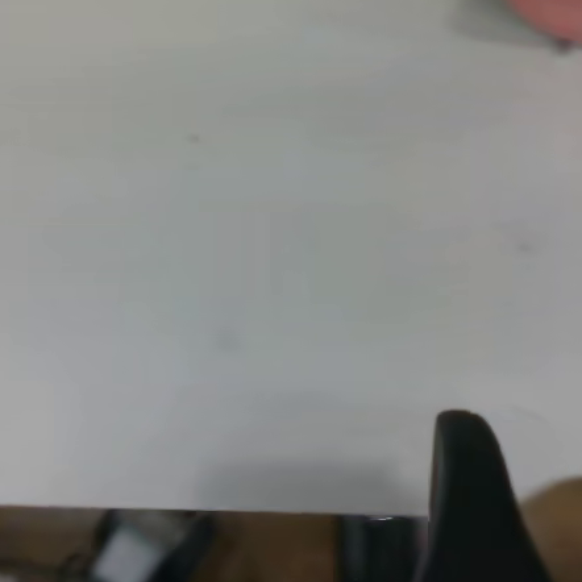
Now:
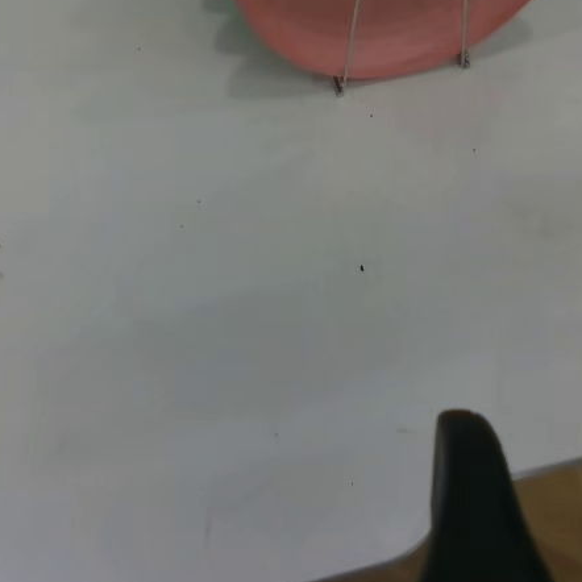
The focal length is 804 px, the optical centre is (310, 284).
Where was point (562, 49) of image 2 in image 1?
out of view
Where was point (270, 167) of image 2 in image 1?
[472, 117]
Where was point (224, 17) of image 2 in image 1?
out of view
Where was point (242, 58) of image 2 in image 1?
out of view
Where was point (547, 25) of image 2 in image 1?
out of view
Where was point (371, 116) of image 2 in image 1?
out of view
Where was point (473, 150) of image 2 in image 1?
out of view
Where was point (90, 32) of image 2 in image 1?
out of view
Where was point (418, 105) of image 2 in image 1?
out of view
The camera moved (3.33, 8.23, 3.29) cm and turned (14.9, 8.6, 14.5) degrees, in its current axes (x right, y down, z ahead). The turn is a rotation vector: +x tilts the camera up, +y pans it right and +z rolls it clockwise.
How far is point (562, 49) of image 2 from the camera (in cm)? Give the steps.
Same point in image 1: out of view, so can't triangulate
Depth by eye ~ 48.8 cm
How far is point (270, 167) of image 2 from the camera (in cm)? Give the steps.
Same point in image 1: (472, 117)
Lens distortion: small
With the camera's turn undone = (472, 117) rotated by (-14.9, -8.6, -14.5) degrees = (328, 309)
Parallax in y = 309 - 167 = 142 px
Pixels from centre = 309 - 284 = 25 px
Depth = (focal length * move down - pixels from centre * move ahead) / parallax = (804 * 8.23 - 25 * 3.29) / 142 = (6616.92 - 82.25) / 142 = 6534.67 / 142 = 46.0 cm
